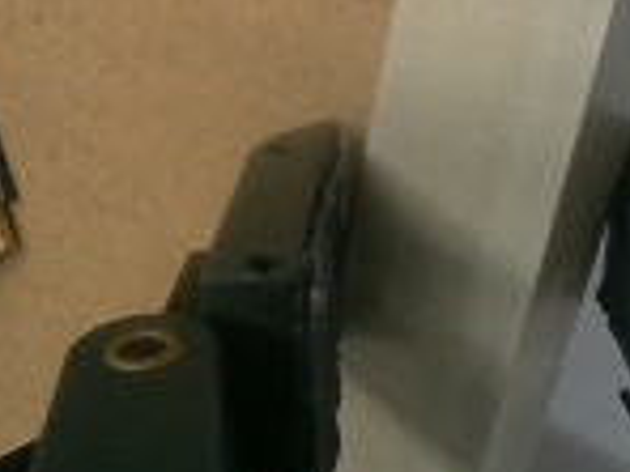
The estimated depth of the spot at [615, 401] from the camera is 18.7cm.
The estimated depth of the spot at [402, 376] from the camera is 9.7cm.
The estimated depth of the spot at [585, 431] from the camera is 18.7cm.
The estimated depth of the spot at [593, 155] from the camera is 8.7cm.
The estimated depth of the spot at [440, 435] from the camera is 9.5cm.
